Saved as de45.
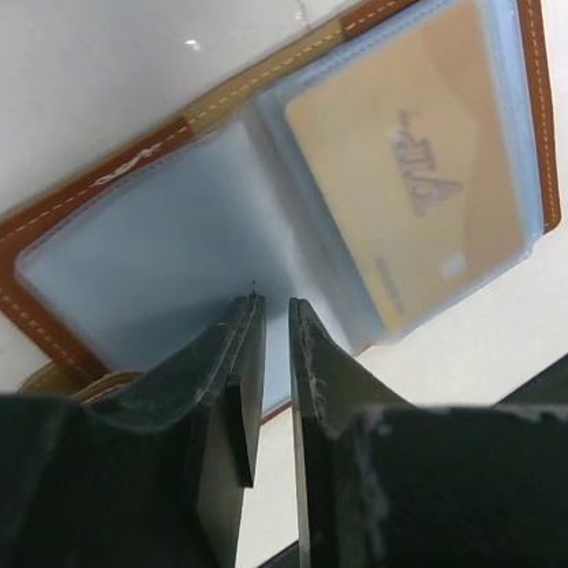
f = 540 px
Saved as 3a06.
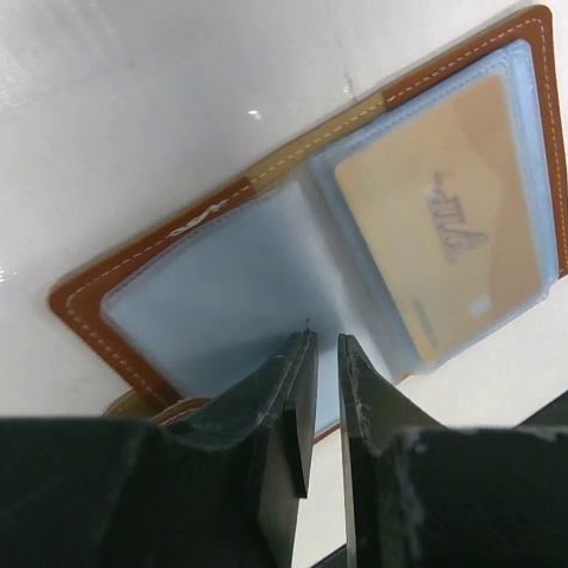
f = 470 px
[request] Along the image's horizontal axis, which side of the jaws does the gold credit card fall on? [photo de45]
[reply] Right
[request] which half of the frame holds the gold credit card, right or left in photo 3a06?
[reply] Right
